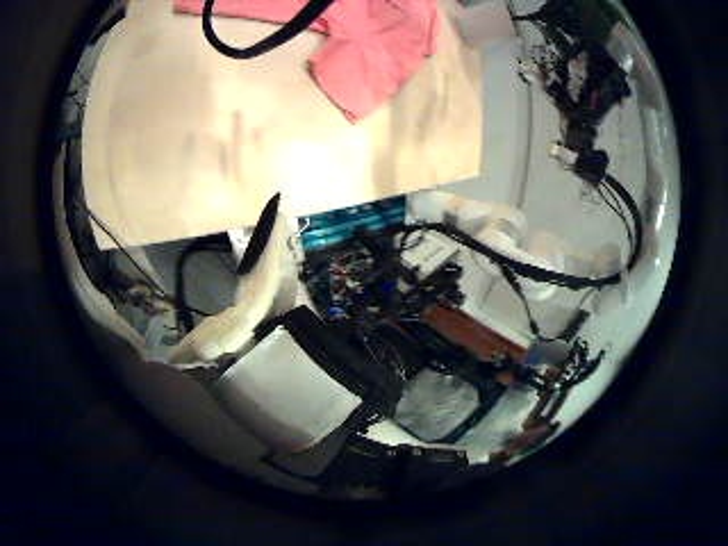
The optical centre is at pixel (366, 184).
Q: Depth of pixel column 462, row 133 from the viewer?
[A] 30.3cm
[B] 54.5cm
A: B
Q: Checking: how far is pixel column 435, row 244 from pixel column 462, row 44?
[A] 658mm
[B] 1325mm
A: B
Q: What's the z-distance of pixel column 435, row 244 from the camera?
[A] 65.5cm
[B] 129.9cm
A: B
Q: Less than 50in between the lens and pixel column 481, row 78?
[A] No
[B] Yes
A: B
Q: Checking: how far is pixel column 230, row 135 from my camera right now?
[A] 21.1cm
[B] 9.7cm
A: A
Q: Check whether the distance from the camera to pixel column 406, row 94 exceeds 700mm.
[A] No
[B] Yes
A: A
